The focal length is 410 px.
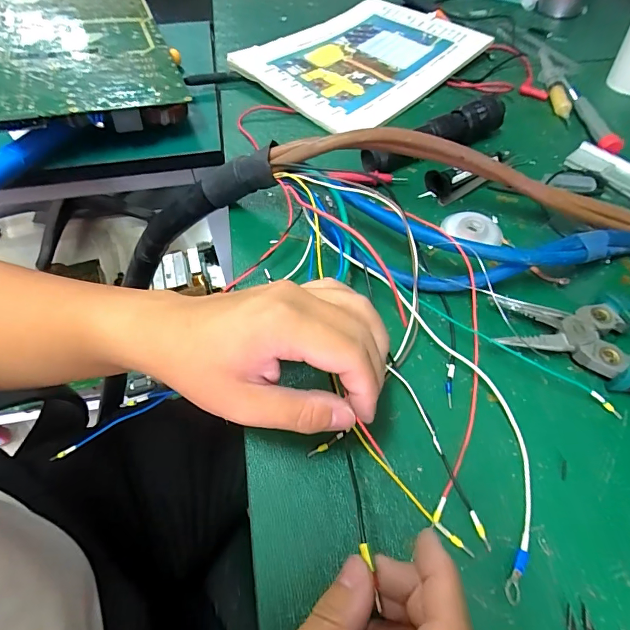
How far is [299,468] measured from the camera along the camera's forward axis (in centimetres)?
25.9

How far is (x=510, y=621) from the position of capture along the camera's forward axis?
0.21 m

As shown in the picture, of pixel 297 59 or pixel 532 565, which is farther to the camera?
pixel 297 59

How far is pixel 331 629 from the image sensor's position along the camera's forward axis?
0.17 m

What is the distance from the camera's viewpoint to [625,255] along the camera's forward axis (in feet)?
1.17

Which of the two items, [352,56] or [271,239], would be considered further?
[352,56]

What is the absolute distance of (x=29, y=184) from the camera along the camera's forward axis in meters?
0.44

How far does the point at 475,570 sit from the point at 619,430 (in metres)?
0.14

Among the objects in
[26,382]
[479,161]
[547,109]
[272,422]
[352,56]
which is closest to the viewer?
[272,422]

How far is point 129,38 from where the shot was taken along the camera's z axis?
507mm

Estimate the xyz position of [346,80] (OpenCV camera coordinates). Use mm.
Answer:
(39, -290, 513)

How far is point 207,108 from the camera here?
506 mm

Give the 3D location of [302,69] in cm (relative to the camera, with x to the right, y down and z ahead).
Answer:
(-1.6, -31.0, 52.3)

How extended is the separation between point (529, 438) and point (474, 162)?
0.711 ft

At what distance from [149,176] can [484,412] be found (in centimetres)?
42.3

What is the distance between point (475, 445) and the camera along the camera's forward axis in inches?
10.41

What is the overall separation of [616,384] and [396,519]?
0.572 feet

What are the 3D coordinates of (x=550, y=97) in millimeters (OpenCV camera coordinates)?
(286, -265, 504)

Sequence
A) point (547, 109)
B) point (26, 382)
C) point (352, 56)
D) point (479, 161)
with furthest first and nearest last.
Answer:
point (352, 56)
point (547, 109)
point (479, 161)
point (26, 382)

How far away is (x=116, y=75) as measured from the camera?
447 mm

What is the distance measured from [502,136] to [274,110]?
0.26 m

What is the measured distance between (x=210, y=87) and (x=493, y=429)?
506 millimetres

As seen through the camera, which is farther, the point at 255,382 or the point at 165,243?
the point at 165,243
